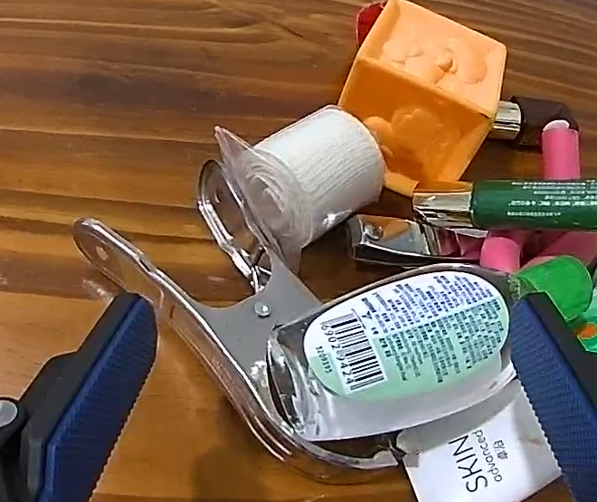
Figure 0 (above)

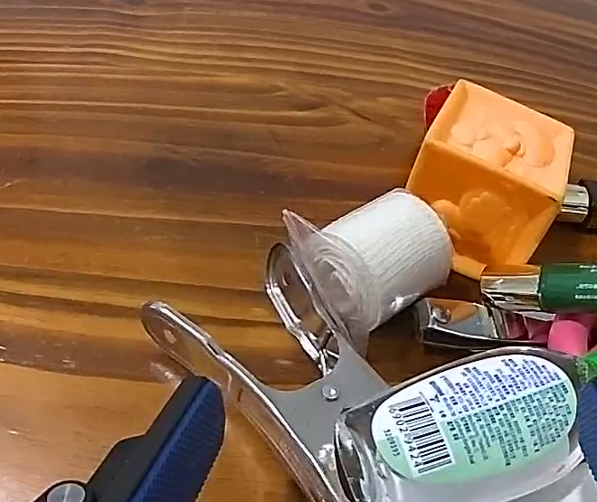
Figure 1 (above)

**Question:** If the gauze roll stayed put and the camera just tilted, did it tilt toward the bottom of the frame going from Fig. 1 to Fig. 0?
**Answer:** yes

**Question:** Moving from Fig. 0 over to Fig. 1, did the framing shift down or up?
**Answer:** up

